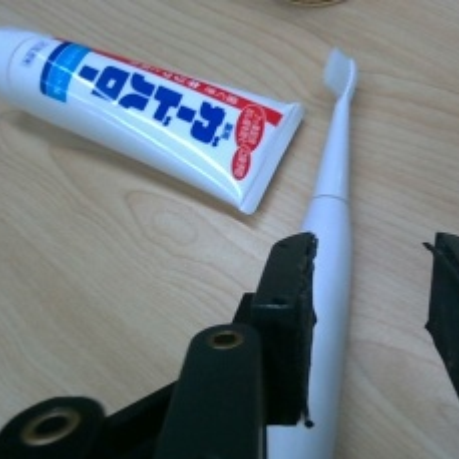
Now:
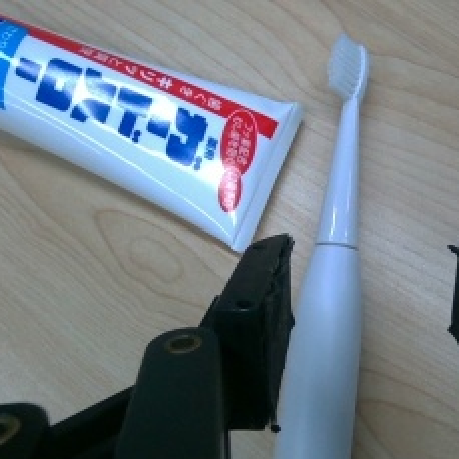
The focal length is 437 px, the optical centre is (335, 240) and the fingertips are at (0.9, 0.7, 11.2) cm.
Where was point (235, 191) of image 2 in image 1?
[245, 163]
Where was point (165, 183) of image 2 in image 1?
[186, 158]
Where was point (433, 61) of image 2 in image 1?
[411, 75]
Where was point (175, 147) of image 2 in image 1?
[197, 129]
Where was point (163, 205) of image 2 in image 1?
[182, 177]
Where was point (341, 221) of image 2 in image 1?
[335, 179]
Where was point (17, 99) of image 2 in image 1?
[75, 96]
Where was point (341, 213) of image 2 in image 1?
[335, 174]
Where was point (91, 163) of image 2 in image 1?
[126, 145]
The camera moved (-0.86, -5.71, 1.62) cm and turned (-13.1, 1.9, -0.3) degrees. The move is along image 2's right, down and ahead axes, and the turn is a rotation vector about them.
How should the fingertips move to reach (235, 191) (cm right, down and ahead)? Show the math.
Match in image 1: (245, 163)
Lens distortion: small
Corrected for the turn = (245, 163) rotated by (13.1, -1.9, 0.3) degrees = (223, 52)
Shift in y = 52 − 191 = -139 px
Pixels from centre = 52 − 240 = -188 px
Depth = (focal length × move down − pixels from centre × move ahead) ÷ shift = (437 × (-5.71) − (-188) × 1.62) ÷ (-139) = (-2495.27 − (-304.56)) ÷ (-139) = -2190.71 ÷ (-139) = 15.8 cm
Right of the camera = (x − centre x) × depth ÷ focal length = (235 − 335) × 15.8 ÷ 437 = -3.6 cm
Down from the camera = (y − centre y) × depth ÷ focal length = (191 − 240) × 15.8 ÷ 437 = -1.8 cm
From the fingertips = (right, down, depth) − fingertips = (-3.6, -1.8, 15.8) − (0.9, 0.7, 11.2) = (-4.5, -2.5, 4.6) cm
Between the fingers? no
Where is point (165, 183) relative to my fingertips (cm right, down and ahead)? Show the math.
Match in image 1: (186, 158)
Lens distortion: small
Corrected for the turn = (186, 158) rotated by (13.1, -1.9, 0.3) degrees = (159, 45)
Shift in y = 45 − 183 = -138 px
Pixels from centre = 45 − 240 = -195 px
Depth = (focal length × move down − pixels from centre × move ahead) ÷ shift = (437 × (-5.71) − (-195) × 1.62) ÷ (-138) = (-2495.27 − (-315.9)) ÷ (-138) = -2179.37 ÷ (-138) = 15.8 cm
Right of the camera = (x − centre x) × depth ÷ focal length = (165 − 335) × 15.8 ÷ 437 = -6.1 cm
Down from the camera = (y − centre y) × depth ÷ focal length = (183 − 240) × 15.8 ÷ 437 = -2.1 cm
From the fingertips = (right, down, depth) − fingertips = (-6.1, -2.1, 15.8) − (0.9, 0.7, 11.2) = (-7.0, -2.8, 4.6) cm
Between the fingers? no
